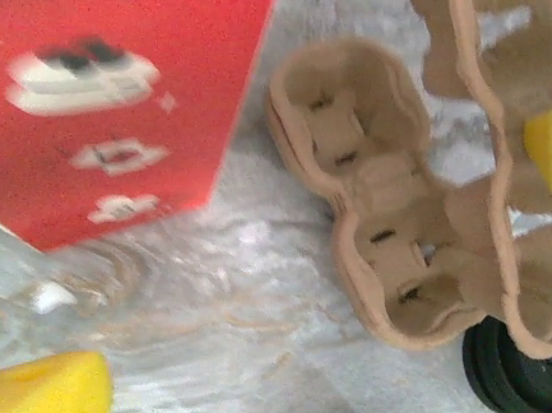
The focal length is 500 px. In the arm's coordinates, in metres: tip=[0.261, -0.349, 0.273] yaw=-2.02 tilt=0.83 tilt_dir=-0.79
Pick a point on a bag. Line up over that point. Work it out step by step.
Bag: at (106, 51)
Spot straight below the gripper: (198, 366)
Offset right in the picture ≈ -0.053 m
Offset up in the picture ≈ 0.083 m
Picture right, in the arm's axes = (cos(yaw), sin(yaw)) = (cos(-2.02), sin(-2.02)) = (-0.434, -0.901)
Picture up, in the arm's axes = (-sin(yaw), cos(yaw)) = (0.901, -0.434)
Move = offset right × picture right + offset up × picture up = -0.053 × (-0.434, -0.901) + 0.083 × (0.901, -0.434) = (0.098, 0.012) m
Goal = tip + move = (0.261, -0.349) + (0.098, 0.012) = (0.359, -0.337) m
Distance to move = √(0.098² + 0.012²) = 0.099 m
Lined up before moving (within 0.02 m)? 0.099 ≥ 0.02, so no
